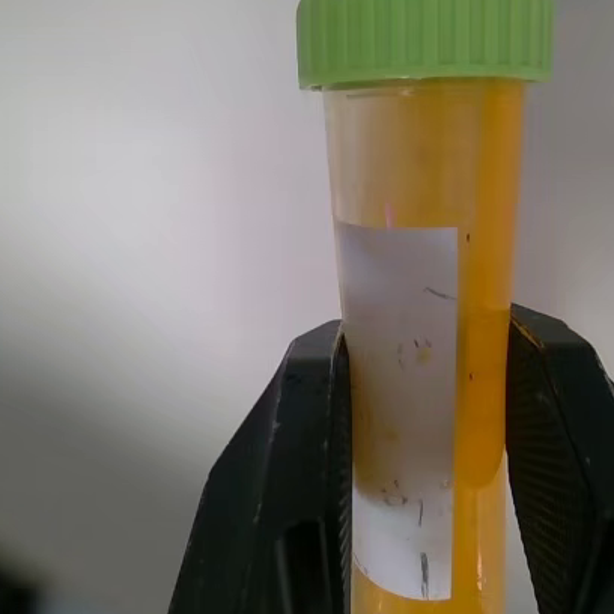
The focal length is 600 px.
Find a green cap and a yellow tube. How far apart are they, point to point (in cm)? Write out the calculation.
Green cap: pixel (438, 20), depth ≈ 6.3 cm
Yellow tube: pixel (425, 151), depth ≈ 6.9 cm
Gap in the image plane ≈ 1.3 cm
Depth gap = 6.9 - 6.3 = 0.6 cm
Straight-line distance = √(gap in the image plane² + depth gap²) = √(1.3² + 0.6²) = 1.4 cm
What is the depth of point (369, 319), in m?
0.079
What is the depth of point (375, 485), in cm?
8.6
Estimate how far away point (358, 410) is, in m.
0.085
